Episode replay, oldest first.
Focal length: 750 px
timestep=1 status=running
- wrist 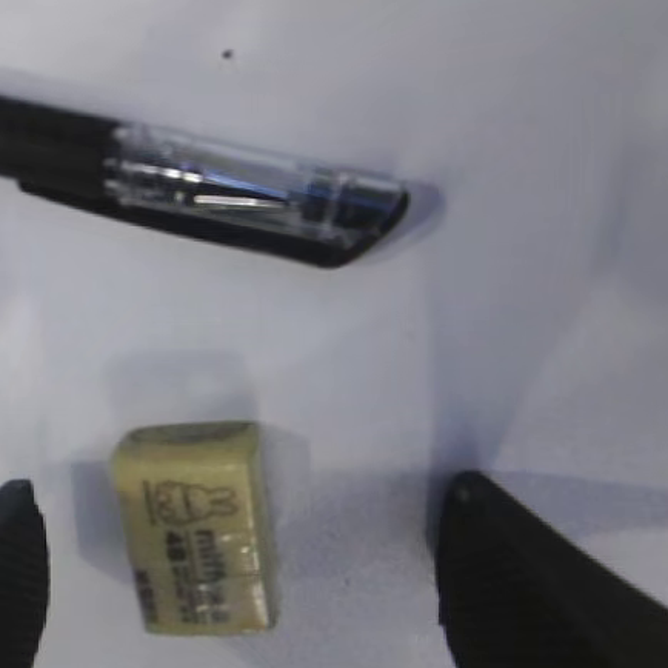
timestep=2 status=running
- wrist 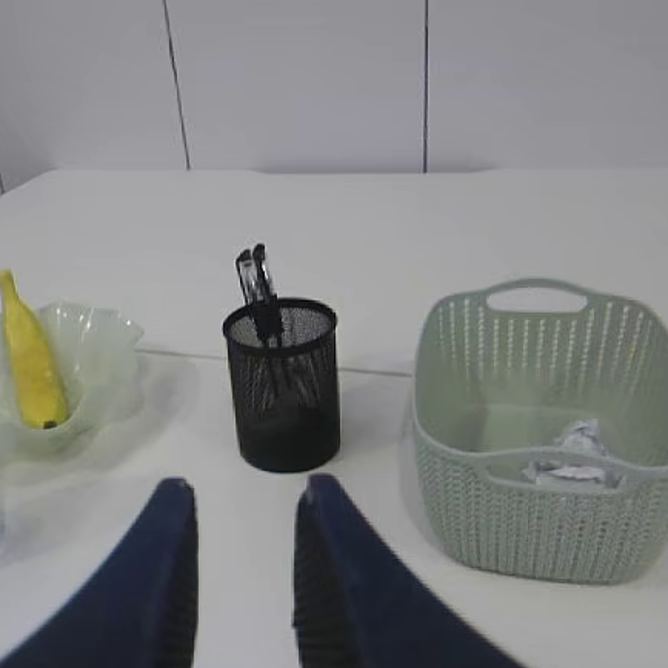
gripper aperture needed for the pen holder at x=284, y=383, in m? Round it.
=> 0.08 m
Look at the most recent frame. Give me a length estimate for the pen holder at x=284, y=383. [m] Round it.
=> 0.13 m
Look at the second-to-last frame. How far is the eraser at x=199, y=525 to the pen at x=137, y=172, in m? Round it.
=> 0.05 m
